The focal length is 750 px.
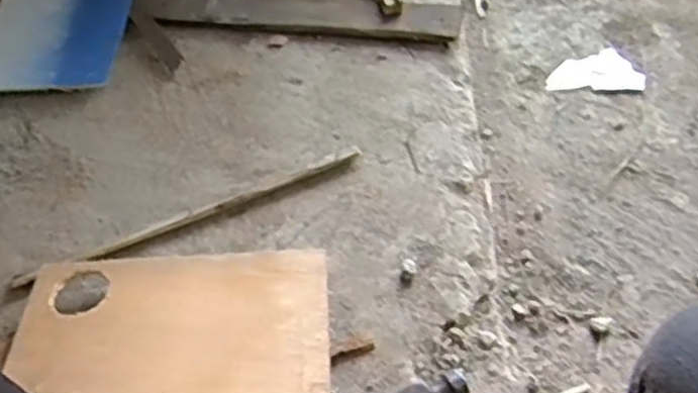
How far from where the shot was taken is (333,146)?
976 millimetres

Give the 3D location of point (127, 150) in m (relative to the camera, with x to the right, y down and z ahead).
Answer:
(-0.301, -0.063, 1.003)

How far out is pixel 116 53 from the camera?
1102 mm

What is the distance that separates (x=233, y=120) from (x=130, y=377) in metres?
0.39

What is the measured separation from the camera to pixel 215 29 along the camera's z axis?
1113 mm

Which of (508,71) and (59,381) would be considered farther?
(508,71)

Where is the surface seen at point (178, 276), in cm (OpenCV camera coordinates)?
(-19.3, 8.9, 85.1)

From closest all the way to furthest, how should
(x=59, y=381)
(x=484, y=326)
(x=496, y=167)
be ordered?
(x=59, y=381)
(x=484, y=326)
(x=496, y=167)

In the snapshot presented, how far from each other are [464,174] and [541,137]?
13.3cm

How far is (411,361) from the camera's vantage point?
2.661ft

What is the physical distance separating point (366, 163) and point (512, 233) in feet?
0.64

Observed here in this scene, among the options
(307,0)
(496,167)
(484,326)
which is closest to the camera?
(484,326)

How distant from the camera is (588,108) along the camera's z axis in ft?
3.36

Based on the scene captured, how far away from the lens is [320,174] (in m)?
0.94

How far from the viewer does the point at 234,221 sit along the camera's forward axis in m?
0.93

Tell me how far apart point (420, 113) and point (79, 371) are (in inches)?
20.37

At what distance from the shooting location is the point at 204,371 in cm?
76.5

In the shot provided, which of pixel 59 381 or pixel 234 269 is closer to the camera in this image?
pixel 59 381

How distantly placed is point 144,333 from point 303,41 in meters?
0.49

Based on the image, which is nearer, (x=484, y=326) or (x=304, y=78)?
(x=484, y=326)

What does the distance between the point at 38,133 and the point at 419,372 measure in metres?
0.62

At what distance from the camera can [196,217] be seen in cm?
93.0

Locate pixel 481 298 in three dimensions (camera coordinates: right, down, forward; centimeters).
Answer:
(14.5, 11.1, 86.0)
